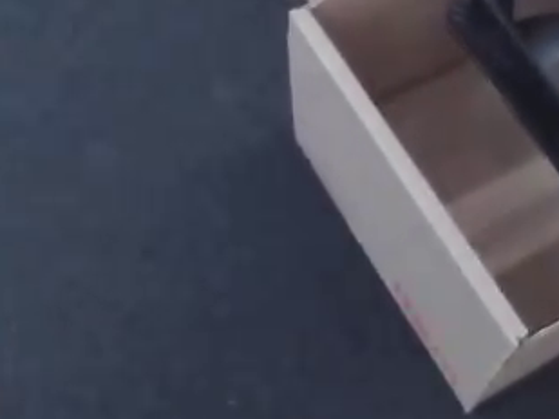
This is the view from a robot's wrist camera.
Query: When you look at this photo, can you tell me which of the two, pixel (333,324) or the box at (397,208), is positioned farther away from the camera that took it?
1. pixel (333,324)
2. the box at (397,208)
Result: 1
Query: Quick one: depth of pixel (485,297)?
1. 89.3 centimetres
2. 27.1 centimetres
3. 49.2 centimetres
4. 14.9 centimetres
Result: 2
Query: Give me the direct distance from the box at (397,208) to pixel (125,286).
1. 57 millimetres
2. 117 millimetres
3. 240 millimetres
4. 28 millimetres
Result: 2
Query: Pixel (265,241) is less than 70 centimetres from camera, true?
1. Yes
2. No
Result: 1
